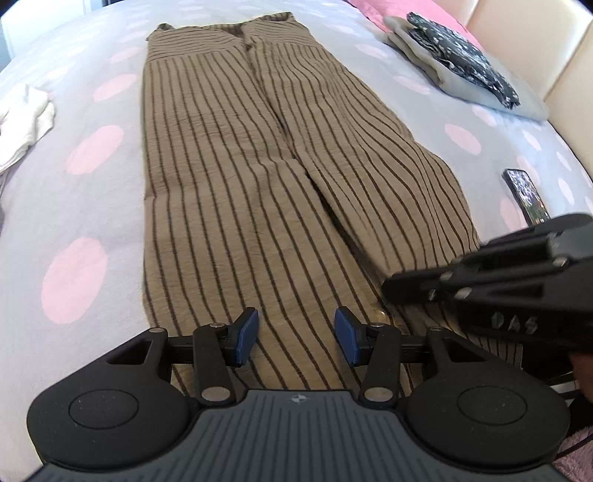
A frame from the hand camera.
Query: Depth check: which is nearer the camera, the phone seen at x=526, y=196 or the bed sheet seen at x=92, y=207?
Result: the bed sheet
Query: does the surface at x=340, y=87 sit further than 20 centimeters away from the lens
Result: yep
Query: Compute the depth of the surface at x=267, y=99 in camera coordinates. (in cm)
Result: 27.5 centimeters
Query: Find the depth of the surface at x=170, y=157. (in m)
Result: 0.218 meters
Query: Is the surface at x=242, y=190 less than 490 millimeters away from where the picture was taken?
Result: yep
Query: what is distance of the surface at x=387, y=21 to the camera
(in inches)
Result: 19.5 inches
